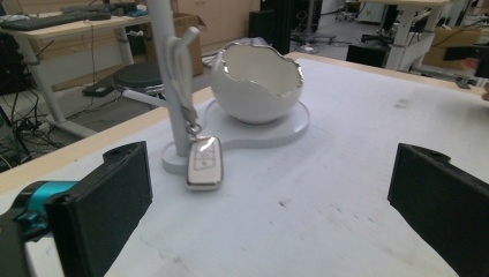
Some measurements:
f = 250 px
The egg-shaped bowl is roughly 4.9 inches across.
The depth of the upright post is 9.9 inches.
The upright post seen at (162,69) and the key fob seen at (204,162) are 4.4 inches apart.
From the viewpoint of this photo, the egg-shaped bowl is 12.3 inches away.
